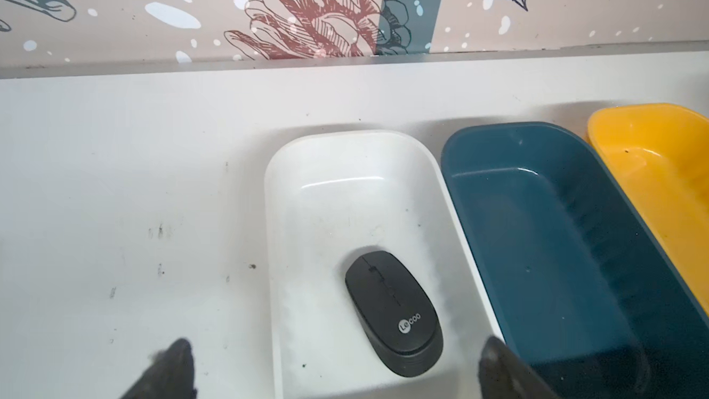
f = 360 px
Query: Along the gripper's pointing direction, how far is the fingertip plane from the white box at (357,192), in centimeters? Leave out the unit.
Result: 26.4
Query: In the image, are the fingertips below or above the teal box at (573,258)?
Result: below
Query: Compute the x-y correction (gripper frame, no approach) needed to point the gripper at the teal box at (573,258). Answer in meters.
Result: 0.240 to the right and 0.166 down
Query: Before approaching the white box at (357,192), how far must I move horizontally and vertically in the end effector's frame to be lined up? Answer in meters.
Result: 0.025 to the right and 0.125 down
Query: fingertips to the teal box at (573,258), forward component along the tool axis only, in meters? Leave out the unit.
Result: 0.212
